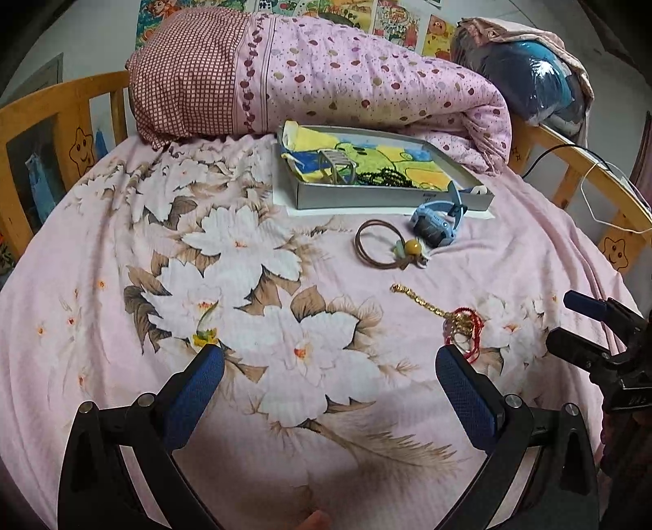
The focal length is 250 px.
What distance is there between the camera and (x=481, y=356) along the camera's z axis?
174 mm

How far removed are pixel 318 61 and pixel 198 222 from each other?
1.280ft

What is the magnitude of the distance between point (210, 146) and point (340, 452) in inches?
19.90

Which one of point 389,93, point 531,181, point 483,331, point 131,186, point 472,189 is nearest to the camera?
point 483,331

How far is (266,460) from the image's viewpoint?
0.106 metres

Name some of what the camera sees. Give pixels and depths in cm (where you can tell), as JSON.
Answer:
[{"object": "blue watch", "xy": [438, 222], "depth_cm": 25.5}, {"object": "floral sheet", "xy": [204, 265], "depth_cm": 19.6}, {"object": "grey tray", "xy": [391, 199], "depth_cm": 30.6}, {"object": "rolled pink quilt", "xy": [326, 82], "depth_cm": 36.5}, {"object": "red cord bracelet", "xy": [467, 330]}, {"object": "yellow bead", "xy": [413, 247], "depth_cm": 23.9}]

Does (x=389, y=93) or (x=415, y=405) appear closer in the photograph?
(x=415, y=405)

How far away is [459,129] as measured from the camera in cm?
51.1

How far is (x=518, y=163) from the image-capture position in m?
0.538

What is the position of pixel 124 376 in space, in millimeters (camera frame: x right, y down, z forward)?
(-139, 69, 118)

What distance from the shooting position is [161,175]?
29.8cm

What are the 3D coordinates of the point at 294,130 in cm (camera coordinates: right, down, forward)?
(-6.0, -26.4, 40.0)

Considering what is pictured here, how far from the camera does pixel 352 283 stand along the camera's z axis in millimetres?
211

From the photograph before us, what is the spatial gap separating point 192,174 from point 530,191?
75.3cm

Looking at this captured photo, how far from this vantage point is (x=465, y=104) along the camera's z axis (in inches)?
16.20

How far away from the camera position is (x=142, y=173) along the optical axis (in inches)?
11.37

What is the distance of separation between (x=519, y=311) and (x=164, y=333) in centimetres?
32.8

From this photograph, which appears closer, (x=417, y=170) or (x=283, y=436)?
(x=283, y=436)
